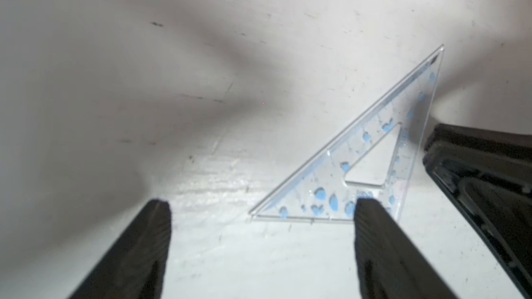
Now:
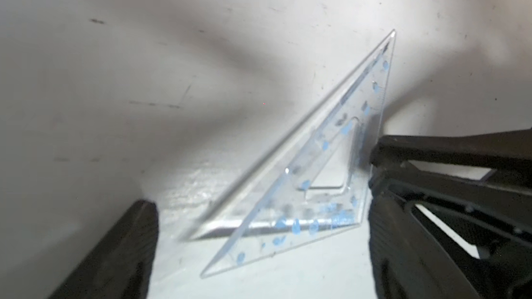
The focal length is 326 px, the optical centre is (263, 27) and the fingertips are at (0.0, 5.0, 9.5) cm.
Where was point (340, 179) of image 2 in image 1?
[382, 178]
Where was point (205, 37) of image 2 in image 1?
[246, 40]
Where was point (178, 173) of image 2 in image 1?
[219, 160]
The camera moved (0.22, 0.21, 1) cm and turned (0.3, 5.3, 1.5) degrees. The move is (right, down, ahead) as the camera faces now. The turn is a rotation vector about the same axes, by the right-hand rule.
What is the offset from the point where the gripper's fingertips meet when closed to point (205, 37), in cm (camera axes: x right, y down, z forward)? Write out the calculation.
Same point in image 1: (246, 40)
Lens distortion: small
Without the rotation = (246, 40) rotated by (-0.3, -5.3, -1.5) degrees = (216, 43)
Parallax in x = 216 - 205 = 11 px
Pixels from centre = 216 - 263 = -47 px
Depth = (focal length * move right - pixels from centre * move ahead) / parallax = (326 * 0.22 - (-47) * 1) / 11 = (71.72 - (-47)) / 11 = 118.72 / 11 = 10.8 cm
Right of the camera = (x - centre x) * depth / focal length = (205 - 263) * 10.8 / 326 = -1.9 cm
Down from the camera = (y - centre y) * depth / focal length = (37 - 27) * 10.8 / 326 = 0.3 cm
From the fingertips = (right, down, depth) - fingertips = (-1.9, 0.3, 10.8) - (0.0, 5.0, 9.5) = (-1.9, -4.7, 1.3) cm
Between the fingers? no
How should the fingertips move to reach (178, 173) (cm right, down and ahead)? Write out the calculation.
Same point in image 1: (219, 160)
Lens distortion: small, but non-square pixels can throw off triangulation
Estimated depth: about 10.2 cm
Right of the camera: about -2.7 cm
Down from the camera: about 4.3 cm
From the fingertips = (right, down, depth) - fingertips = (-2.7, 4.3, 10.2) - (0.0, 5.0, 9.5) = (-2.7, -0.7, 0.7) cm
Between the fingers? maybe
